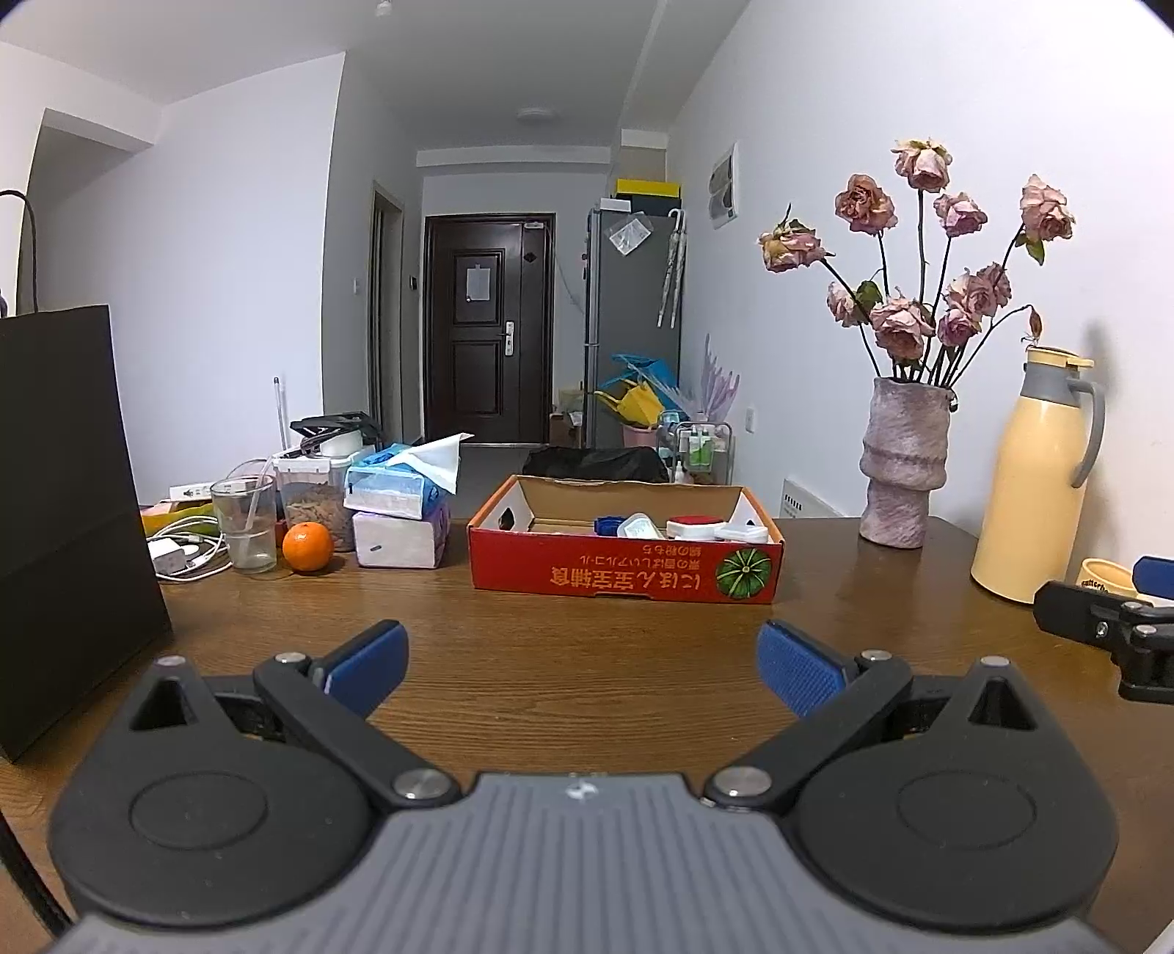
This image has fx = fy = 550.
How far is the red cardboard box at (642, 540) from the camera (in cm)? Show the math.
Physical size ≈ 32.7 cm
Edge pixels: (469, 532), (783, 547)
Size in pixels = sqrt((783 - 469)^2 + (547 - 532)^2) = 314 px
Distance = focal length * physical size / size in pixels = 550 * 32.7 / 314 = 57.3 cm
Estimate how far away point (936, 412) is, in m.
0.645
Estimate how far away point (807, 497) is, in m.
1.569
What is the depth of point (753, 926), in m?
0.037
